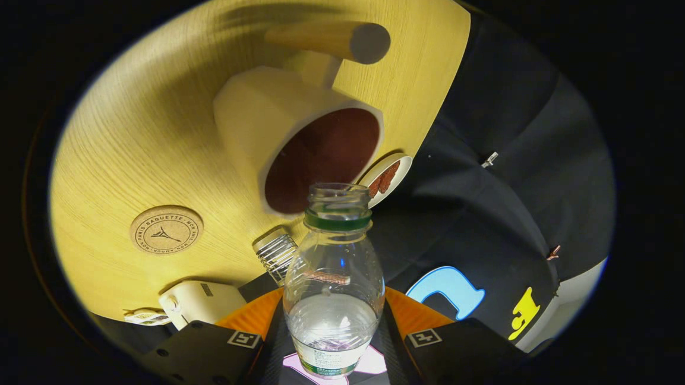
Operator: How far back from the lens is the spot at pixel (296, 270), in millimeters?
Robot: It's 94 mm away.
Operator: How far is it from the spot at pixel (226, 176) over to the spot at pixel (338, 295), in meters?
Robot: ~0.20 m
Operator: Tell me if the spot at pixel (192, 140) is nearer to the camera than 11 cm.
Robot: No.
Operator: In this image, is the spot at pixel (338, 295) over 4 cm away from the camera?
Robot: Yes.
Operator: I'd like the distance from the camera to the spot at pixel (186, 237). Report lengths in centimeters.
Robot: It's 19 cm away.
